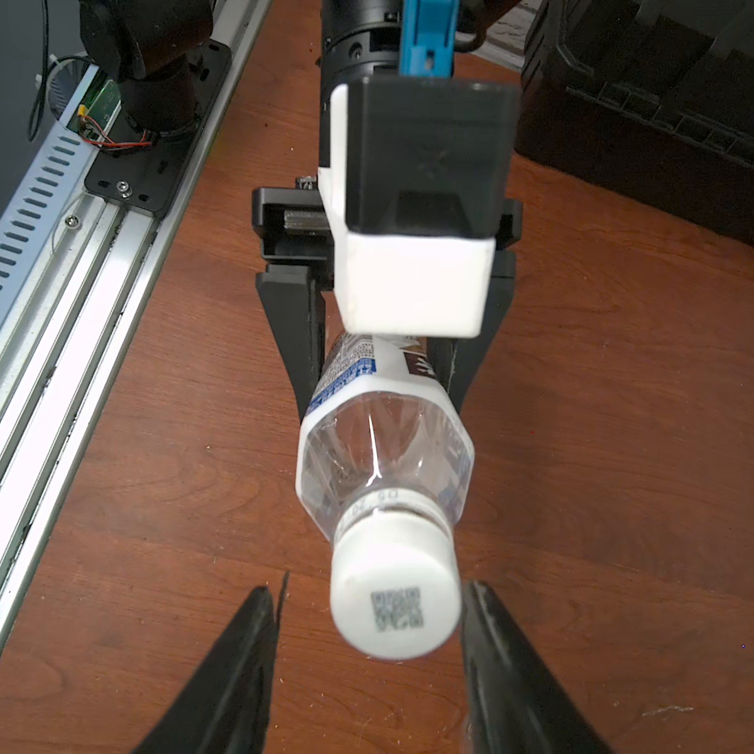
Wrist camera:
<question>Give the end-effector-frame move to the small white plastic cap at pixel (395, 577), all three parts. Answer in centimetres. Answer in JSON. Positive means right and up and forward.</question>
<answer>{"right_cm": 0.4, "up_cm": 1.7, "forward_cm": -0.5}</answer>
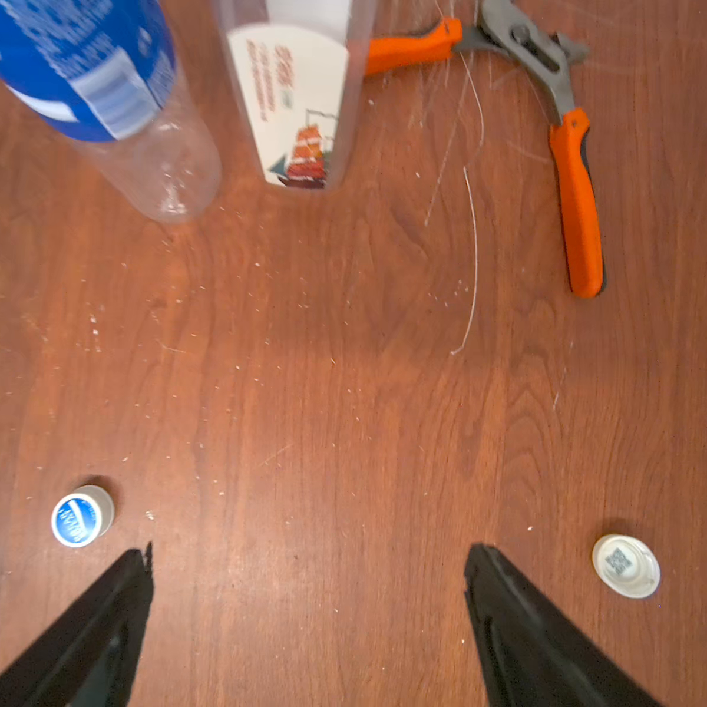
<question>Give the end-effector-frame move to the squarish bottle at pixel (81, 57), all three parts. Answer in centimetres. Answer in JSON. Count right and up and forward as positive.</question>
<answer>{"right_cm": -7.2, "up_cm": 10.8, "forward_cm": 8.4}</answer>
